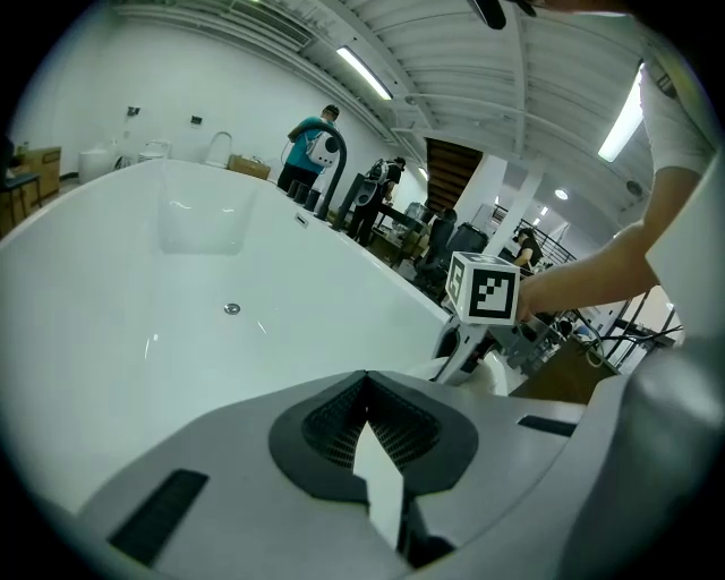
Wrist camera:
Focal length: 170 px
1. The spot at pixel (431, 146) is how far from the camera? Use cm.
305.8 cm
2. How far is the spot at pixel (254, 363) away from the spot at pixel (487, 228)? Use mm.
4755 mm
